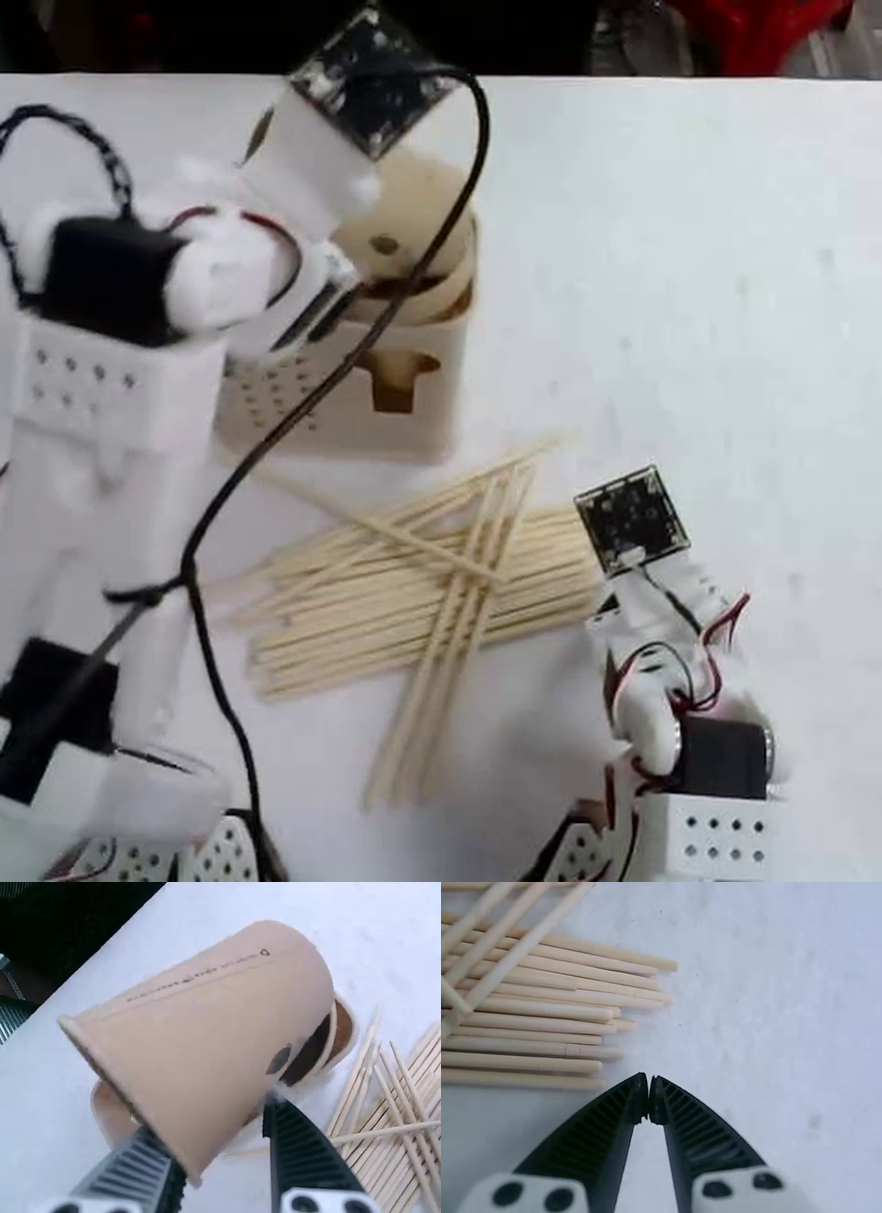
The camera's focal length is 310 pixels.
(1) Where along the depth axis is the point at x=273, y=907, counting from the camera? No need to be exact.
Solution: 31 cm
(2) From the camera, how far is the point at x=61, y=997? No need to be exact.
Solution: 36 cm
(3) Tell me how far into the scene the point at x=362, y=911 sits, measured from the camera. No need to be exact.
Solution: 29 cm
(4) I want to know how far the point at x=61, y=997 is from the point at x=44, y=1079. No need to be exact.
Solution: 9 cm
(5) Not the pixel distance, the real one: how far is the point at x=362, y=911 from the point at x=273, y=907? No need to be exact.
Solution: 8 cm
(6) whether the point at x=17, y=1095 is farther from the viewer than the point at x=346, y=1081
Solution: yes
(7) For this image, determine the depth of the point at x=44, y=1079. No need to be exact.
Solution: 36 cm
(8) What's the distance from my viewpoint to the point at x=386, y=1086? No need to be exact.
Solution: 26 cm
